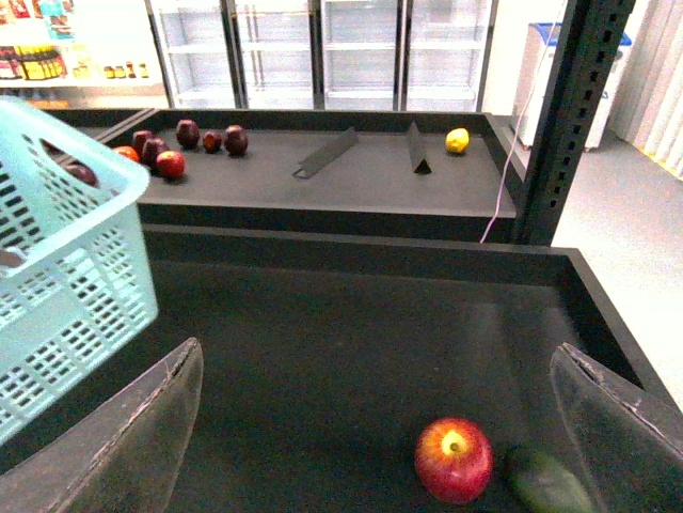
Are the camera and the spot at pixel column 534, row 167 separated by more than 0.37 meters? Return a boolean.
true
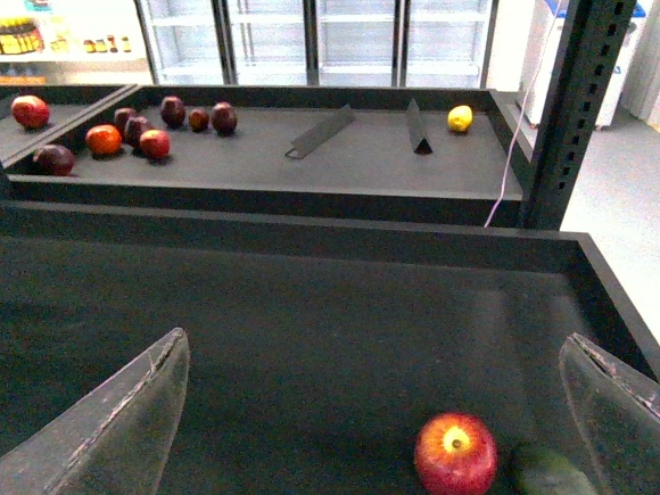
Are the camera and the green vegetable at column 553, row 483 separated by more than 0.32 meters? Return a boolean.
true
